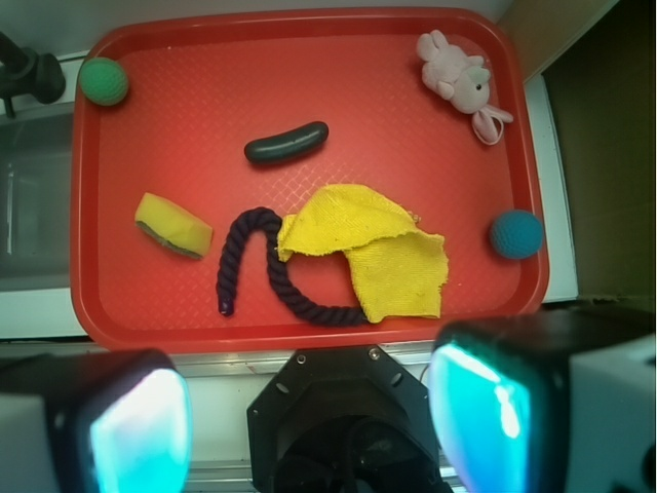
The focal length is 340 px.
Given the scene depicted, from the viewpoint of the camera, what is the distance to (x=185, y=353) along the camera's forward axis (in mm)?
274

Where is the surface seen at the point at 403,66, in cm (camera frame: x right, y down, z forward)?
(8.5, -17.2, 30.6)

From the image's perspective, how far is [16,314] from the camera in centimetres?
29.9

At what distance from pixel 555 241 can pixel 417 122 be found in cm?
16.8

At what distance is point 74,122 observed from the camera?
0.29 m

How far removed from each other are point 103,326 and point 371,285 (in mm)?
229

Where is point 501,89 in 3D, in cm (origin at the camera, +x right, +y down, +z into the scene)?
(17.4, -14.9, 29.9)

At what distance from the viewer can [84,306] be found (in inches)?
10.89

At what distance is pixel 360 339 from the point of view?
27.7 cm

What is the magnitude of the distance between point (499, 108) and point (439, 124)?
60 millimetres

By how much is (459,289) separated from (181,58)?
1.072 ft

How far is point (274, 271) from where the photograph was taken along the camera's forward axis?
0.28 m

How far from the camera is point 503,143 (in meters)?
0.30

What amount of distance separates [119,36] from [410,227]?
31.3 centimetres

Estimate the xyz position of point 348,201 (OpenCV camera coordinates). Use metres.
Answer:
(0.029, -0.040, 0.272)

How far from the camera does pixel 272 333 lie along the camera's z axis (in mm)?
278

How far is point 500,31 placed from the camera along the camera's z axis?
295mm

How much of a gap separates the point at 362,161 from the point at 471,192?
0.10 metres
